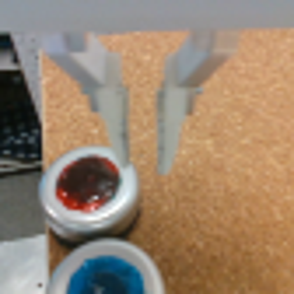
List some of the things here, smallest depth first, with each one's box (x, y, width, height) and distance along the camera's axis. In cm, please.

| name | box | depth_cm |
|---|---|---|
| white jar with blue contents | [46, 238, 118, 56] | 20.6 |
| silver jar with red contents | [38, 147, 102, 95] | 23.5 |
| black keyboard | [0, 74, 42, 98] | 176.9 |

